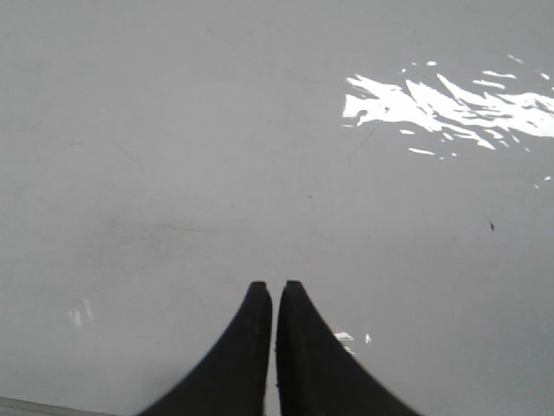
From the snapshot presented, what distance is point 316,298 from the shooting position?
180 millimetres

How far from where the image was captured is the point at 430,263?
181mm

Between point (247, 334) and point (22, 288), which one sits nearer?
point (247, 334)

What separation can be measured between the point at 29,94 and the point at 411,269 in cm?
18.8

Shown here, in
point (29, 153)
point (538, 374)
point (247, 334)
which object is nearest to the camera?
point (247, 334)

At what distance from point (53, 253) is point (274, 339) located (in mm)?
101

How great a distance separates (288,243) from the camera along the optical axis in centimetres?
18.4

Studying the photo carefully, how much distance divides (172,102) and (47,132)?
58mm

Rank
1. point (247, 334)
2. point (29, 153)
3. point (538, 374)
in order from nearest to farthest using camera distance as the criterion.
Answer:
point (247, 334), point (538, 374), point (29, 153)

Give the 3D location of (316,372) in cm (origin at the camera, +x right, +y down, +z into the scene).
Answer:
(0.7, 2.8, 7.4)

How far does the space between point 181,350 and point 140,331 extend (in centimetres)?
1.9

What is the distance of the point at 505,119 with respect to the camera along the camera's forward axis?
0.194 metres

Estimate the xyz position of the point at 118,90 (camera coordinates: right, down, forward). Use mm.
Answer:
(-73, -54, 197)

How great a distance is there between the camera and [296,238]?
18.4cm

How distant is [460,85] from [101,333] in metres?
0.192

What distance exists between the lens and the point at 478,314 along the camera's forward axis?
6.96 inches

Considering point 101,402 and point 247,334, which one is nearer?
point 247,334

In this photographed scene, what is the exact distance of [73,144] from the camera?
0.632 feet

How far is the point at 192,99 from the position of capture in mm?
197

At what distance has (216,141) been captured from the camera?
0.193m

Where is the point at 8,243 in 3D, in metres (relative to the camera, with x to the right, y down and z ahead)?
(-0.115, 0.015, 0.186)

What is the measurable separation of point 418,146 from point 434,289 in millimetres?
62

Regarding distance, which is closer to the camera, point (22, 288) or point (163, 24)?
point (22, 288)
